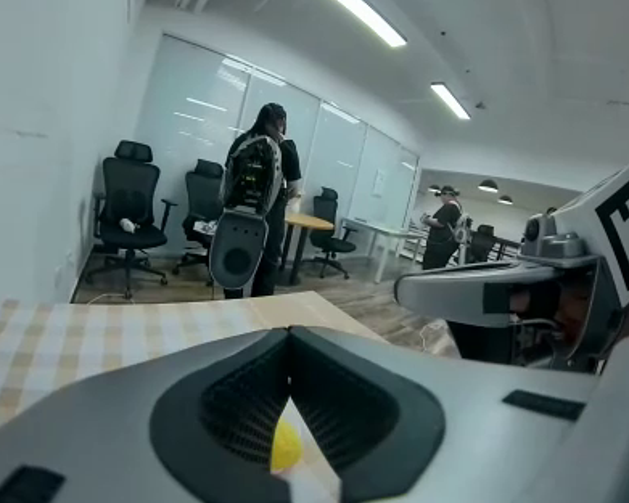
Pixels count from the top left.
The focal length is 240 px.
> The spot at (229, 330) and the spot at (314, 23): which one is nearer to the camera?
The spot at (229, 330).
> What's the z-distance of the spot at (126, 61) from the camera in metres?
1.21 meters from the camera.
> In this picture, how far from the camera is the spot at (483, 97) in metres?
It's roughly 2.50 meters from the lens.
